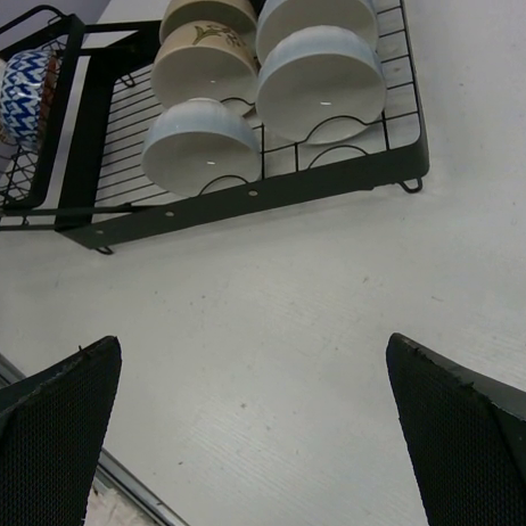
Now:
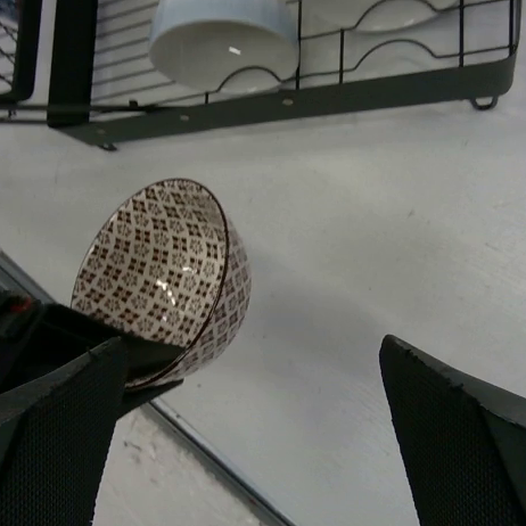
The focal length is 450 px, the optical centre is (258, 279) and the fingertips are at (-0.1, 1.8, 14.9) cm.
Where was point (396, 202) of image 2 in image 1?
[352, 271]
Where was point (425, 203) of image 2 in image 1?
[376, 269]
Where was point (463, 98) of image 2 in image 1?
[395, 182]
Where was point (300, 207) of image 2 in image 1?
[270, 285]
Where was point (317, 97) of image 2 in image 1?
[277, 187]
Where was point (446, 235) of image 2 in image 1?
[398, 293]
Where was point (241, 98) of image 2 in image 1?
[216, 191]
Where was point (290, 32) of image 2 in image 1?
[255, 146]
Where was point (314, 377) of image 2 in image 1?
[292, 440]
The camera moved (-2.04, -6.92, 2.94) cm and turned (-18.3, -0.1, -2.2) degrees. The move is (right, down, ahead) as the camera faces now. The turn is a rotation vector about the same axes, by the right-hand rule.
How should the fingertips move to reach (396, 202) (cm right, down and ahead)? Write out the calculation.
Same point in image 1: (352, 271)
Lens distortion: small
Without the rotation = (352, 271) rotated by (18.3, 0.1, 2.2) degrees = (361, 125)
Parallax in y = 125 − 202 = -77 px
Pixels from centre = 125 − 279 = -154 px
Depth = (focal length × move down − pixels from centre × move ahead) / parallax = (450 × (-6.92) − (-154) × 2.94) / (-77) = (-3114 − (-452.76)) / (-77) = -2661.24 / (-77) = 34.6 cm
Right of the camera ≈ 10.7 cm
Down from the camera ≈ -6.0 cm
From the fingertips = (right, down, depth) − fingertips = (10.7, -6.0, 34.6) − (-0.1, 1.8, 14.9) = (10.8, -7.8, 19.7) cm
Between the fingers? no
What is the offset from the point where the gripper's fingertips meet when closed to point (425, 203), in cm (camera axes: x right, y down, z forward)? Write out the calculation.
Same point in image 1: (376, 269)
Lens distortion: small
Without the rotation = (376, 269) rotated by (18.3, 0.1, 2.2) degrees = (387, 124)
Parallax in y = 124 − 203 = -79 px
Pixels from centre = 124 − 279 = -155 px
Depth = (focal length × move down − pixels from centre × move ahead) / parallax = (450 × (-6.92) − (-155) × 2.94) / (-79) = (-3114 − (-455.7)) / (-79) = -2658.3 / (-79) = 33.6 cm
Right of the camera = (x − centre x) × depth / focal length = (425 − 258) × 33.6 / 450 = 12.5 cm
Down from the camera = (y − centre y) × depth / focal length = (203 − 279) × 33.6 / 450 = -5.7 cm
From the fingertips = (right, down, depth) − fingertips = (12.5, -5.7, 33.6) − (-0.1, 1.8, 14.9) = (12.6, -7.5, 18.7) cm
Between the fingers? no
